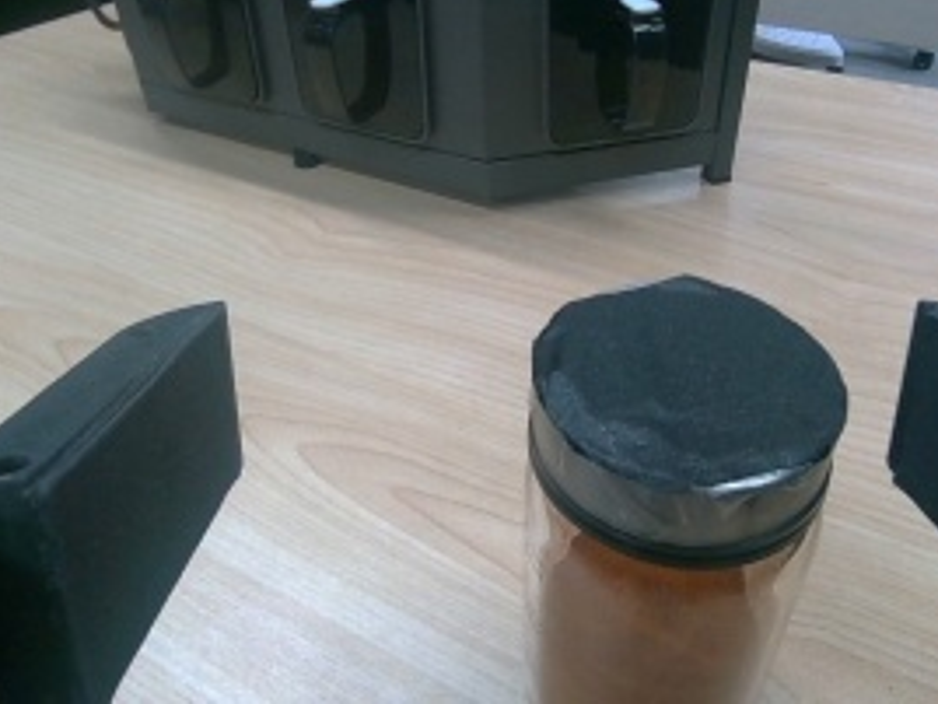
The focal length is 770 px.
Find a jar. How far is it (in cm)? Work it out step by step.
Pixel: (687, 390)
Edges: (530, 490), (824, 490)
Size in the image = 824 - 530 = 294 px
Real size ≈ 4.8 cm
Distance = focal length · real size / size in the image = 770 · 4.8 / 294 = 12.6 cm
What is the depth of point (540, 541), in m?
0.140
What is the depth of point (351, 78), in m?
0.361
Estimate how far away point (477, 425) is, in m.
0.257
